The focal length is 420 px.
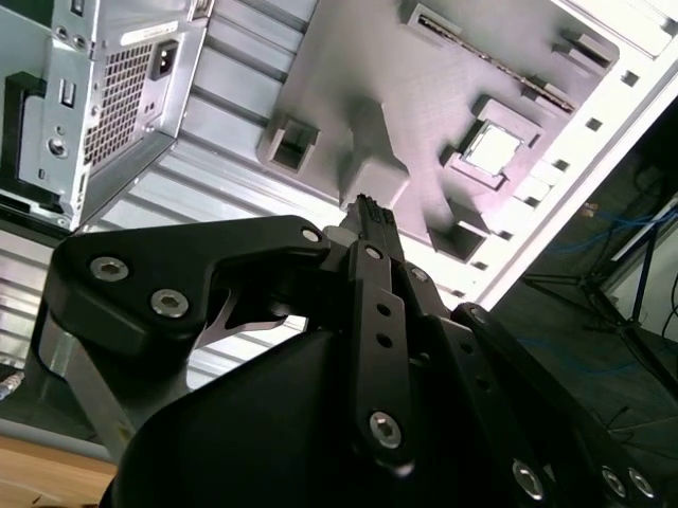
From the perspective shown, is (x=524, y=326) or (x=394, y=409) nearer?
(x=394, y=409)

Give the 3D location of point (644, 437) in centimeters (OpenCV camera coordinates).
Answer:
(149.1, 91.0, 201.5)

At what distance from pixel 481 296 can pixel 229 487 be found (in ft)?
1.405

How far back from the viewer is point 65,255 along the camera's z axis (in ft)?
0.245

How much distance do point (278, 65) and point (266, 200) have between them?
0.119 meters

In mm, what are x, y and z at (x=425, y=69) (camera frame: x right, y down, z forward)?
(67, -139, 321)

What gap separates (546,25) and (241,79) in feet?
0.762

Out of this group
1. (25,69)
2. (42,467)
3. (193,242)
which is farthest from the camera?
(42,467)

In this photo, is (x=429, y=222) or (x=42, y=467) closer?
(x=429, y=222)

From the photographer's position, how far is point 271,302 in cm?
11.6

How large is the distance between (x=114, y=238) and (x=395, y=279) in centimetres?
8.1

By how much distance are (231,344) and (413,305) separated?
414 mm

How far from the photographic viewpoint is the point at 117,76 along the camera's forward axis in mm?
227

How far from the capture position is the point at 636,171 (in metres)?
1.261

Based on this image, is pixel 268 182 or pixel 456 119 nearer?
pixel 456 119

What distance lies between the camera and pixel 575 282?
1424 millimetres

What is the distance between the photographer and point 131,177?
280 millimetres

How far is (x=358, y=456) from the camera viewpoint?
2.41 inches

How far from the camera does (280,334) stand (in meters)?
0.485

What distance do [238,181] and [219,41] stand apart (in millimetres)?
115

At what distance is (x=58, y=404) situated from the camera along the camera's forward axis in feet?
0.279

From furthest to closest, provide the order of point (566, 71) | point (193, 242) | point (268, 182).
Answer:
point (268, 182) → point (566, 71) → point (193, 242)

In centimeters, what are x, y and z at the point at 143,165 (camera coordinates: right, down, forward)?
(-13.9, -6.1, 29.8)
